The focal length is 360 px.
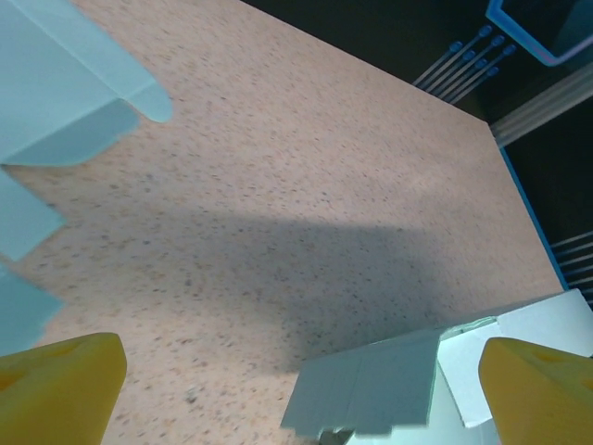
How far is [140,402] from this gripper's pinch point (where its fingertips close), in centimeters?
15.8

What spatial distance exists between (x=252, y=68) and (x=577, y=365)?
0.384 meters

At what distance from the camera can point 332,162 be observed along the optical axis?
1.298 ft

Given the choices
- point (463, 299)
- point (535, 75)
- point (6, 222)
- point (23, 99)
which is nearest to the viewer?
point (6, 222)

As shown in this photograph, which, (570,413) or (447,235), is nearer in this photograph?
(570,413)

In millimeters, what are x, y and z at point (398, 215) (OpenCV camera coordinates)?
(121, -8, 425)

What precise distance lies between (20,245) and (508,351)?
237mm

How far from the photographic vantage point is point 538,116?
0.700m

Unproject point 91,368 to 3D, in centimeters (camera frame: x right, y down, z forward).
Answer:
(-4.6, 3.3, 8.1)

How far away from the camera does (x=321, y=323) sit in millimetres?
297

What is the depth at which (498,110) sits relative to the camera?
0.716 metres

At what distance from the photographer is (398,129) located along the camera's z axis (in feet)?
1.685

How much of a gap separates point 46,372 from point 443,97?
0.712 metres

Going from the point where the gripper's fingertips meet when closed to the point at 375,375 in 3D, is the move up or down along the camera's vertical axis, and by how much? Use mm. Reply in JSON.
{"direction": "down", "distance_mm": 36}

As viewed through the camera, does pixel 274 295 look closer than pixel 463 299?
Yes

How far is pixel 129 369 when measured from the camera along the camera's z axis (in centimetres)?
20.7

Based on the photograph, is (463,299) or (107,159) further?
(463,299)

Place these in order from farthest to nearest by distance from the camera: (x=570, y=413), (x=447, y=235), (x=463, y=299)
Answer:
1. (x=447, y=235)
2. (x=463, y=299)
3. (x=570, y=413)

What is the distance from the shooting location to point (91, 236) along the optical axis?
22.6 centimetres

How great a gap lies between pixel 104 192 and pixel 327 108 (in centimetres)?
28.2

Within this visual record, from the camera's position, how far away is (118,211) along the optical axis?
9.52 inches

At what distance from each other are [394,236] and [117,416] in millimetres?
307

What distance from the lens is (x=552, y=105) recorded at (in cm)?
68.0

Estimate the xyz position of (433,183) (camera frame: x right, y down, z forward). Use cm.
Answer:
(19.2, -5.5, 50.6)

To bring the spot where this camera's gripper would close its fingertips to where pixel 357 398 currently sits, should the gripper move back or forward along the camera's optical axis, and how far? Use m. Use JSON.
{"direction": "forward", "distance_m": 0.070}

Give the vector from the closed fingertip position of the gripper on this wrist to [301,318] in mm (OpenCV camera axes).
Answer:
(3, 43, 195)

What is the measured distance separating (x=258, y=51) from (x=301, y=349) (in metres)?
0.322
